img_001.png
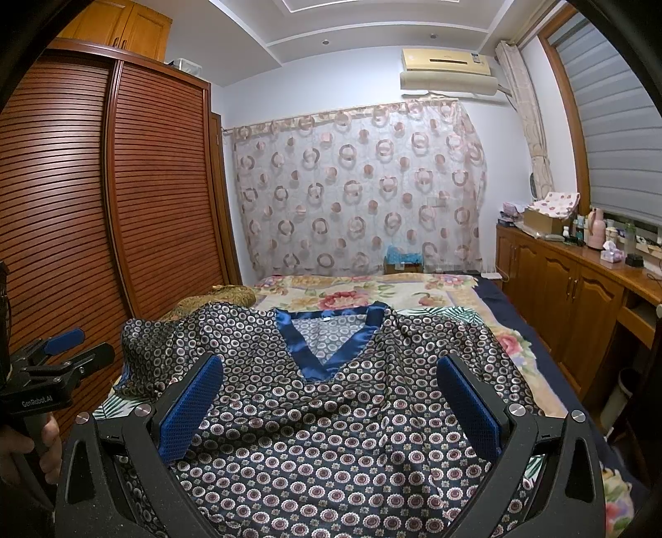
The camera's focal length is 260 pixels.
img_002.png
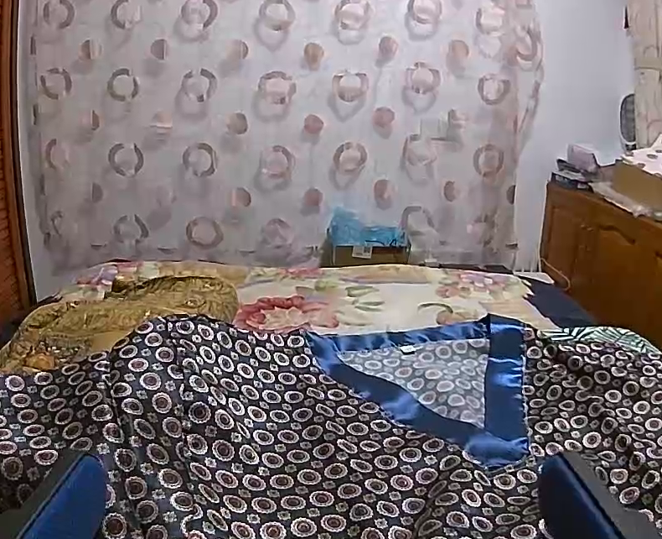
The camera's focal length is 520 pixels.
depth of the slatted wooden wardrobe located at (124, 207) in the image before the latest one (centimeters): 76
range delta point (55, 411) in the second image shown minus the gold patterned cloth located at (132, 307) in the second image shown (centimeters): -14
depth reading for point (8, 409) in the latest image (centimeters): 30
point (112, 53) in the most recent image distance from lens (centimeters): 198
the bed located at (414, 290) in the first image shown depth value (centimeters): 135
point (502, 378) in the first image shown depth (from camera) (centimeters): 29
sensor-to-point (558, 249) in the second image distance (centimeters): 231
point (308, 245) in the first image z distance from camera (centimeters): 236
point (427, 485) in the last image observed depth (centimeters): 33
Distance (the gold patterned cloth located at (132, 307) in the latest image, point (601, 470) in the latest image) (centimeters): 42
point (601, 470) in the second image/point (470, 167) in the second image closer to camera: point (601, 470) in the second image
